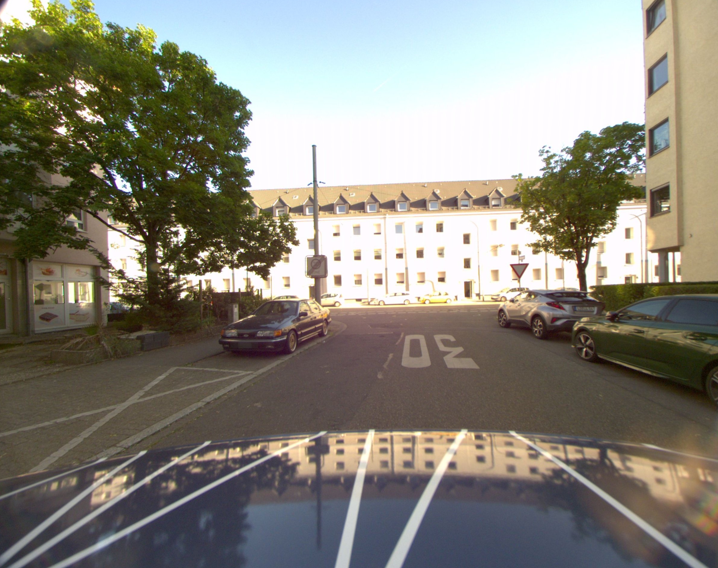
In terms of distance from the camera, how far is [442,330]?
10.8 meters

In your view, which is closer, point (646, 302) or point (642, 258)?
point (646, 302)

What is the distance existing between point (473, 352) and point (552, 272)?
32432 millimetres

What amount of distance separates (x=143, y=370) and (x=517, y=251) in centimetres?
3661

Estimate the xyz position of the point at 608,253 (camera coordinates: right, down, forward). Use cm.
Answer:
(3001, -371, 3140)

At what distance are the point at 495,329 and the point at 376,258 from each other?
78.3ft

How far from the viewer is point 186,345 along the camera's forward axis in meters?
8.72

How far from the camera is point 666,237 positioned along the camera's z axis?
1106 centimetres

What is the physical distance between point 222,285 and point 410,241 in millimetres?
24161

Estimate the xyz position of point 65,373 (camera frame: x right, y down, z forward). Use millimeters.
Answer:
(-6241, 1907, 6109)

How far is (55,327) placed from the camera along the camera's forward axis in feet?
42.6

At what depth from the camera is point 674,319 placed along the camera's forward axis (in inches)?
144

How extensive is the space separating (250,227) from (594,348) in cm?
1207

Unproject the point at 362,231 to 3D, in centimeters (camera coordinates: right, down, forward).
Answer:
(59, -646, 3394)

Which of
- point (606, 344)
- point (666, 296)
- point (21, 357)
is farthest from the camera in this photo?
point (666, 296)

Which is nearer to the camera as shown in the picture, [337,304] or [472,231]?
[337,304]

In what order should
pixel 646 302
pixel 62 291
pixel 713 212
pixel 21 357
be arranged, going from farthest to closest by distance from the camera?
pixel 62 291, pixel 713 212, pixel 646 302, pixel 21 357

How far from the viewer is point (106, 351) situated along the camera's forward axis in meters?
6.72

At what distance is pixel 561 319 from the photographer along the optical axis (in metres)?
7.23

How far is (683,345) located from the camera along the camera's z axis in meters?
3.42

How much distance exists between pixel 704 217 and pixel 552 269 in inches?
962

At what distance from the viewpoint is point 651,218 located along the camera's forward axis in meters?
11.8
